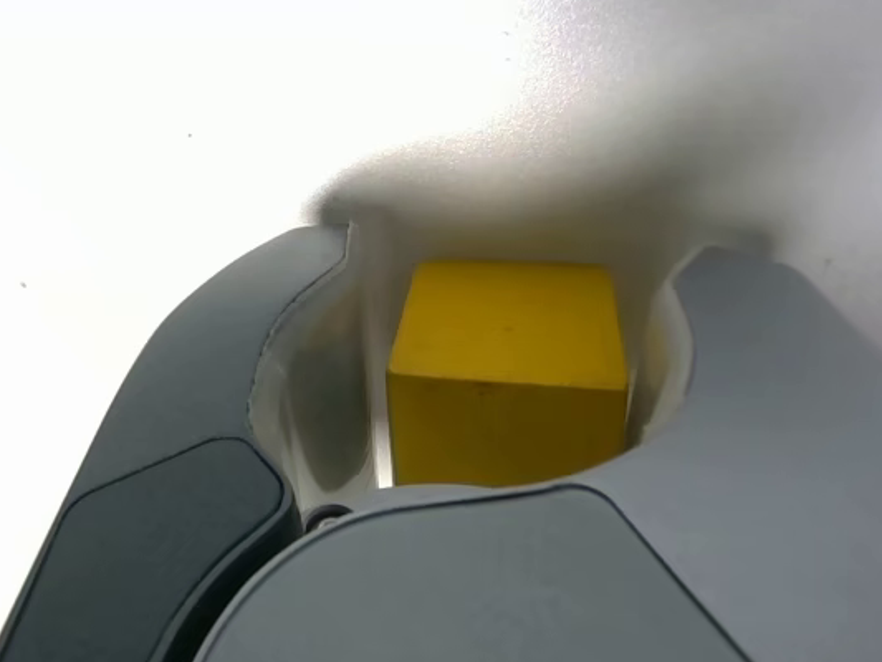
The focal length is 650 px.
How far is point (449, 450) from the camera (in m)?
0.115
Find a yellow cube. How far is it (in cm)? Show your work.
Location: (508, 368)
Endpoints: (388, 374), (626, 374)
Size in pixels = 626 − 388 = 238 px
Physical size ≈ 3.9 cm
Distance = focal length × physical size / size in pixels = 650 × 3.9 / 238 = 10.7 cm
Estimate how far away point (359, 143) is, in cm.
13.1
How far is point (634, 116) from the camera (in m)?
0.117
